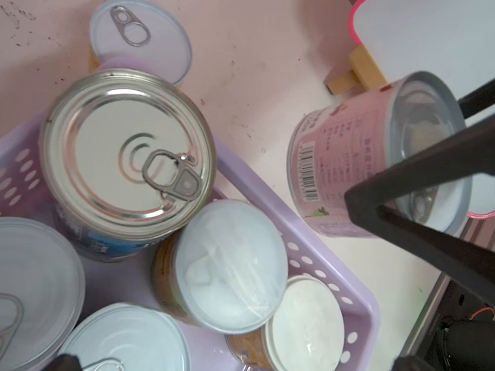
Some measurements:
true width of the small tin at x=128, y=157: 8.5cm.
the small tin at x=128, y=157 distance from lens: 16.4cm.
